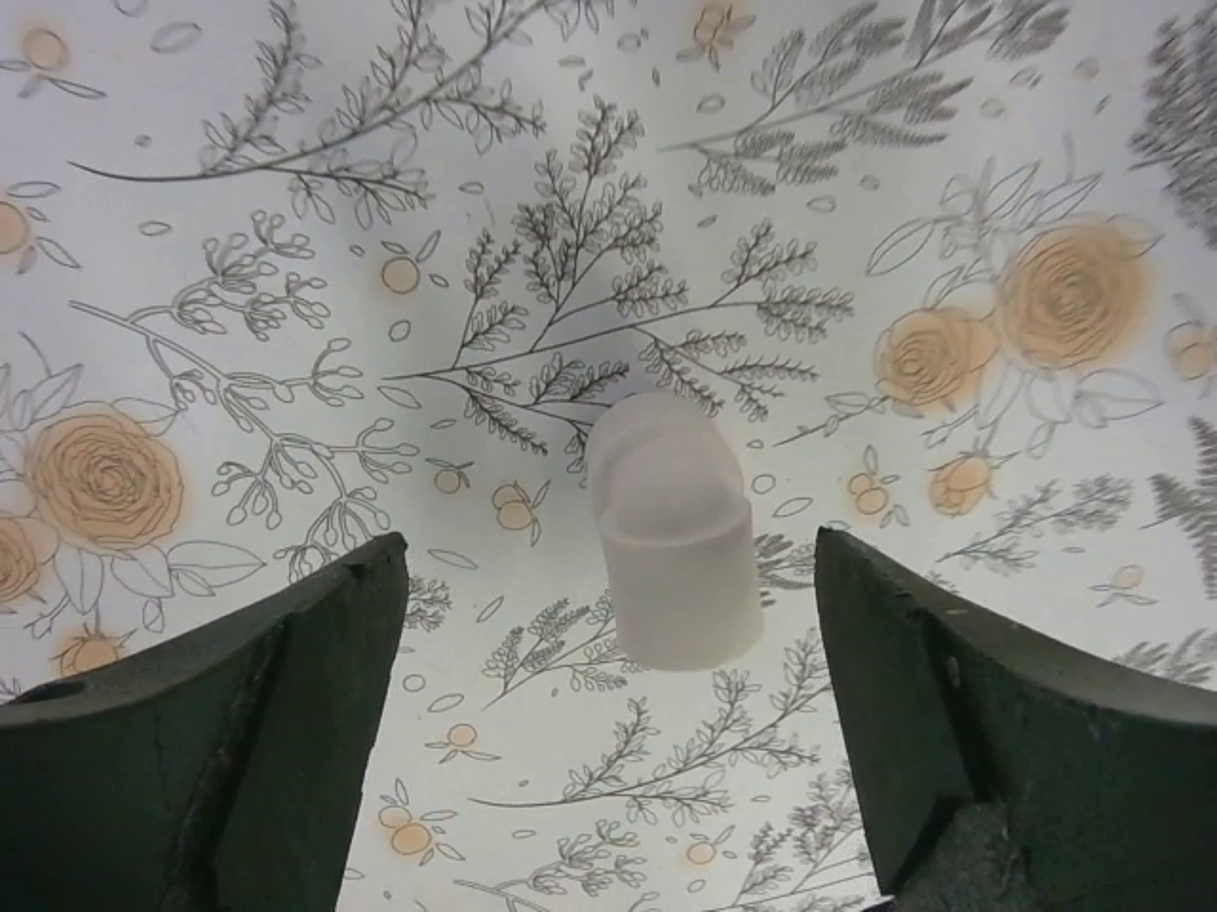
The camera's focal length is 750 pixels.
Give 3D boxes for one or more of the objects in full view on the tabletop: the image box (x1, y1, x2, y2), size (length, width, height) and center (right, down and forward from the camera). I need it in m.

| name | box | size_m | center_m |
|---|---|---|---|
| white plastic bottle | [588, 393, 763, 671] | [0.047, 0.031, 0.057] | [0.013, 0.014, 0.177] |

